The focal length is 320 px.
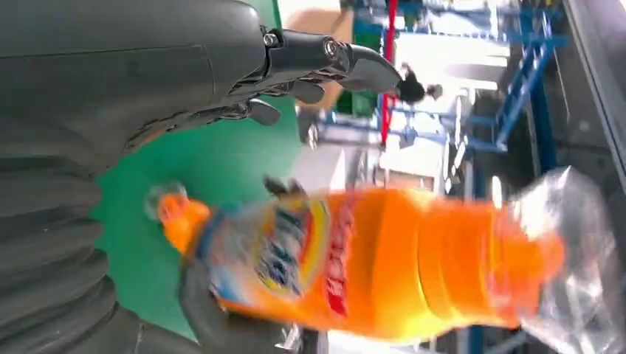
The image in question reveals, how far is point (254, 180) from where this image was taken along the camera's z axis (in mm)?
814

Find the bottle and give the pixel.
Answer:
[354,258]

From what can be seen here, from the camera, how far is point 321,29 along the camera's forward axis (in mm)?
810

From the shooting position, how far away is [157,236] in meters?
0.505

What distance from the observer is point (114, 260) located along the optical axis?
430 millimetres

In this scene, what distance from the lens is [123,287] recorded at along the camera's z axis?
45.4cm

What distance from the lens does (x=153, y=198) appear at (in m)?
0.480

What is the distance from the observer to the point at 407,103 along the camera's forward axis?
3091 mm
